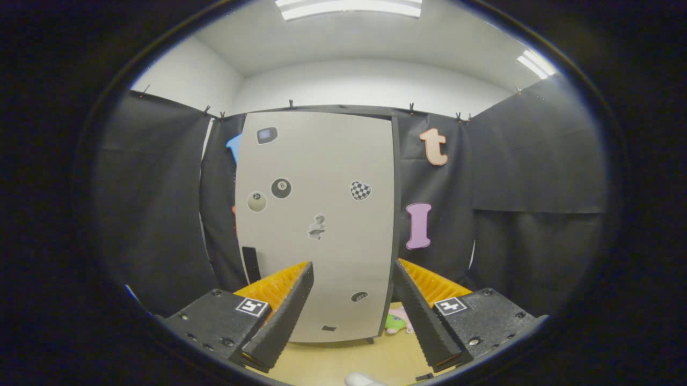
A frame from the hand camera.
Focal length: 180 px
Can you tell me whether point <292, 79> or point <497, 234> is closer to the camera? Use a full sentence.
In this photo, of point <292, 79> and point <497, 234>, the one closer to the camera is point <497, 234>.
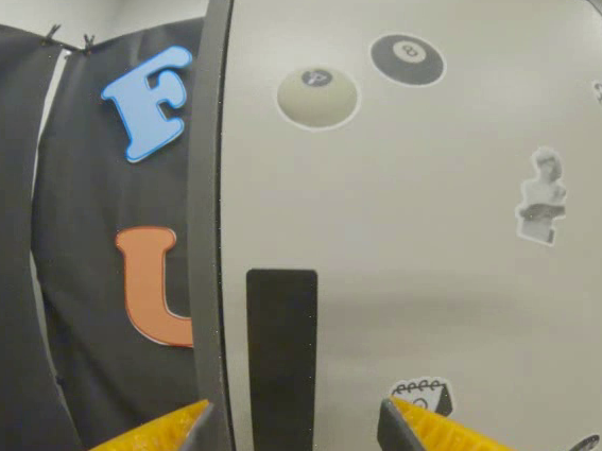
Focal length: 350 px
Can you tell me whether point <174, 69> or the black eight ball at <407, 58> is closer to the camera? Use a full sentence.
In this photo, of point <174, 69> and the black eight ball at <407, 58>, the one closer to the camera is the black eight ball at <407, 58>.
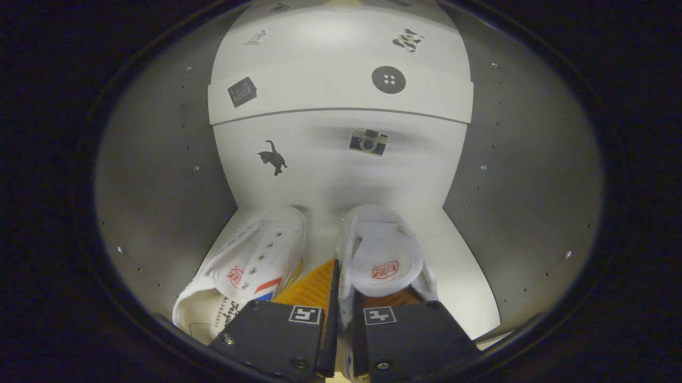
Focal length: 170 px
Can you tell me whether point <440, 289> or point <300, 177> is closer to the camera? Use a full sentence.
In this photo, of point <440, 289> and point <300, 177>, the one closer to the camera is point <440, 289>.
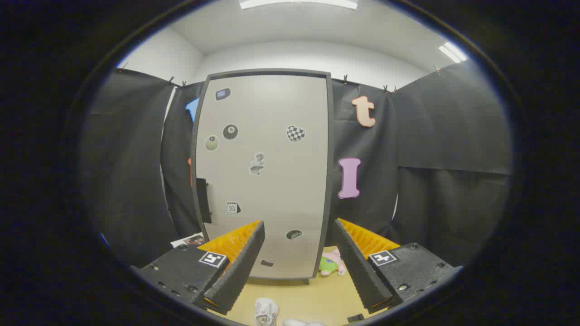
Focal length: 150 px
Can you tell me whether the soft toy at <332, 265> or the handle at <203, 200> is closer to the camera? Use a full sentence.
In this photo, of the soft toy at <332, 265> and the handle at <203, 200>, the one closer to the camera is the handle.
